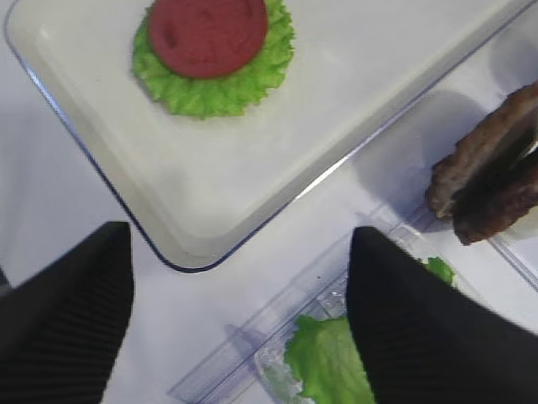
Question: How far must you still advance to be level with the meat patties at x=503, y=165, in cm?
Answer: Estimated 12.9 cm.

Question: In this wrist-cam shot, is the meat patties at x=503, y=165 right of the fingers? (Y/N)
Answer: Y.

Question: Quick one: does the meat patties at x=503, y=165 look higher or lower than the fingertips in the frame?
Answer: The meat patties at x=503, y=165 is higher in the frame.

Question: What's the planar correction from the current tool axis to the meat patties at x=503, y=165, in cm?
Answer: You'd move 13.5 cm right and 3.4 cm down.

